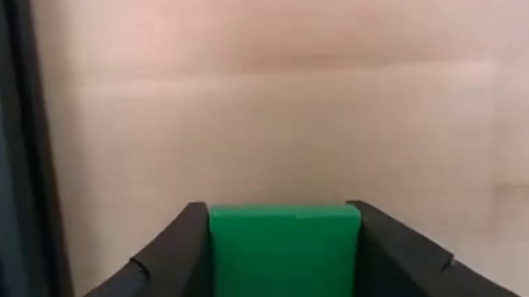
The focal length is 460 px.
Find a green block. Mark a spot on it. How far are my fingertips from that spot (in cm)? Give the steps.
Where the fingertips would meet: at (268, 232), depth: about 11.0 cm
Green block: at (283, 246), depth: about 8.7 cm
Ahead = object depth - fingertip depth = 8.7 - 11.0 = -2.3 cm
Right of the fingertips: about 0.1 cm
Down from the fingertips: about -0.1 cm
Total distance = sqrt(ahead^2 + right^2 + down^2) = sqrt((-2.3)^2 + 0.1^2 + (-0.1)^2) = 2.3 cm
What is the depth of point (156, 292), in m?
0.066
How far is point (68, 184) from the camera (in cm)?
12.4
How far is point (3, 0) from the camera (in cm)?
11.0
